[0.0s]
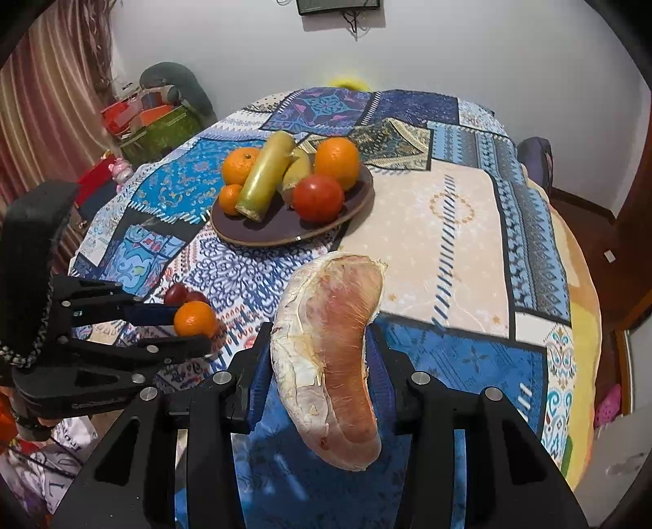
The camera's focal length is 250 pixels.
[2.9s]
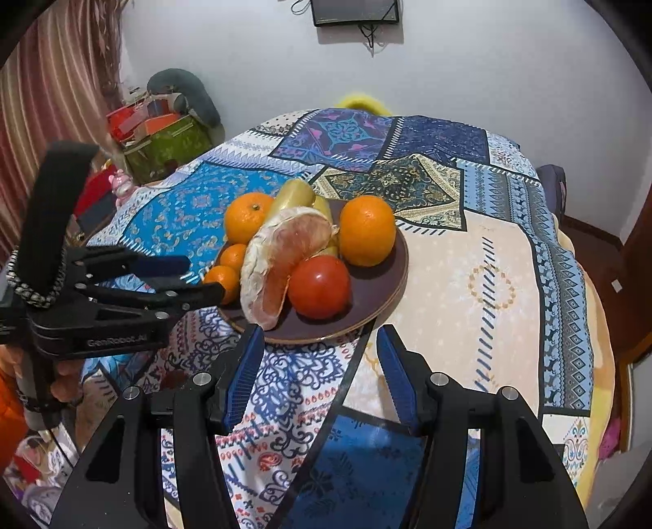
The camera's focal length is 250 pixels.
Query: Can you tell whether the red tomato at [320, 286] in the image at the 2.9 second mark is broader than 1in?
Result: Yep.
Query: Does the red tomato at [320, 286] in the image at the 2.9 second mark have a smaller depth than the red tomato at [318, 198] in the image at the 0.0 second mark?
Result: Yep.
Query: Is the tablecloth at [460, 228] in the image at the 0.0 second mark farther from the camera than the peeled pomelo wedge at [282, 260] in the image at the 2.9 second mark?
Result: Yep.
